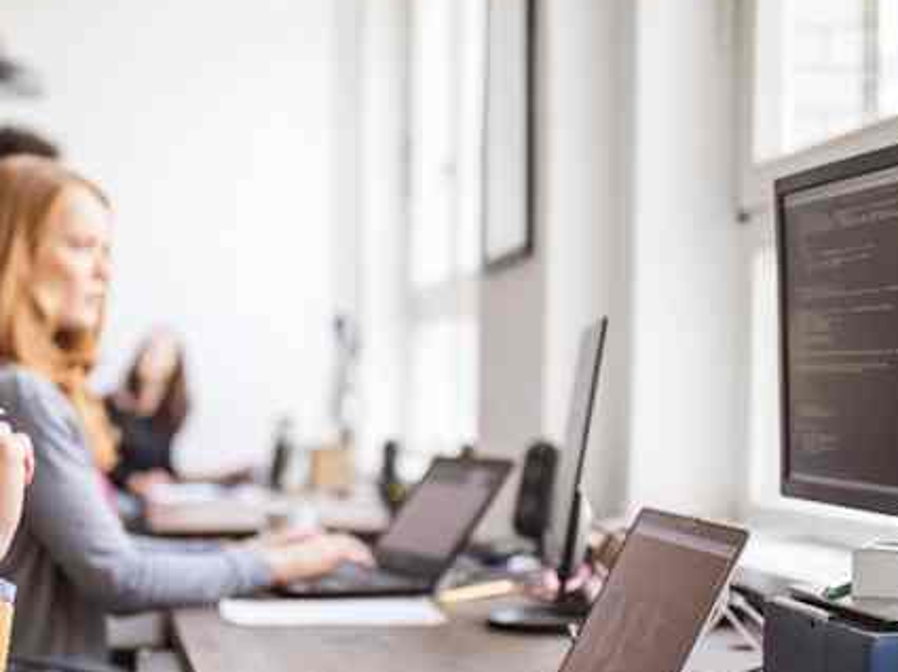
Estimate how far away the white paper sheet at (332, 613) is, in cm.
220.7
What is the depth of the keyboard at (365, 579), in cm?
241.0
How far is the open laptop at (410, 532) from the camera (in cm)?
248.8
